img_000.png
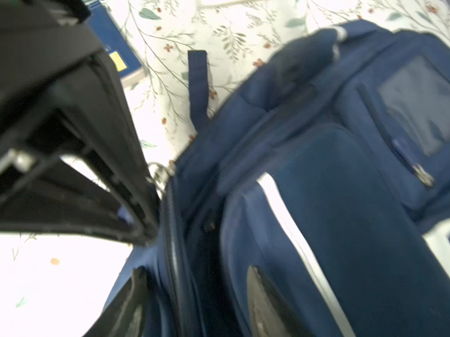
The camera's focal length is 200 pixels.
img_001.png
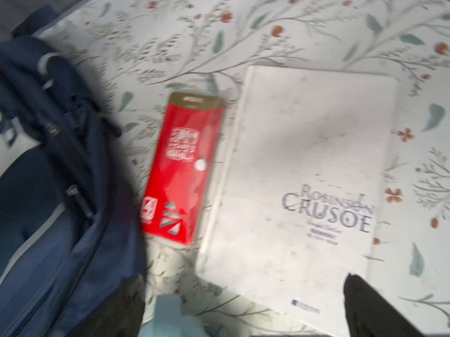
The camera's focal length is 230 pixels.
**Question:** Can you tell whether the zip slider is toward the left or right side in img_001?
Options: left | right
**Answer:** left

